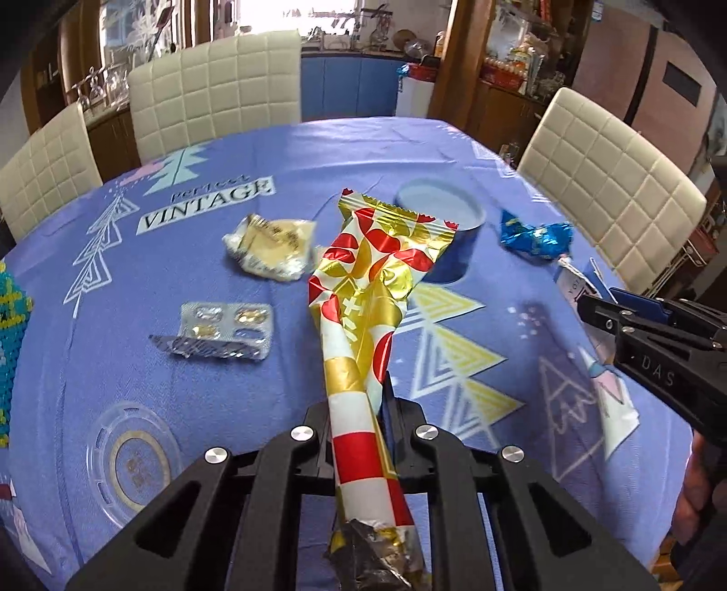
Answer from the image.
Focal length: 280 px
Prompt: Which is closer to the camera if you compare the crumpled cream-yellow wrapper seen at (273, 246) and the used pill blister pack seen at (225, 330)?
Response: The nearer one is the used pill blister pack.

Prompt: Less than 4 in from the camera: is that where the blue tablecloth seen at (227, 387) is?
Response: No

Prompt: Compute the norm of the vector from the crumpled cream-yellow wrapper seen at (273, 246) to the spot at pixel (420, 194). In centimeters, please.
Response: ~11.8 cm

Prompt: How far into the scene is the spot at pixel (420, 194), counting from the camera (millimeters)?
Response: The depth is 199 mm.

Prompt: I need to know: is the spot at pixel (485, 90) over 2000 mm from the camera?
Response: No

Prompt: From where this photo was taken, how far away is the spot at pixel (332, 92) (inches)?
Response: It's roughly 87.7 in from the lens.

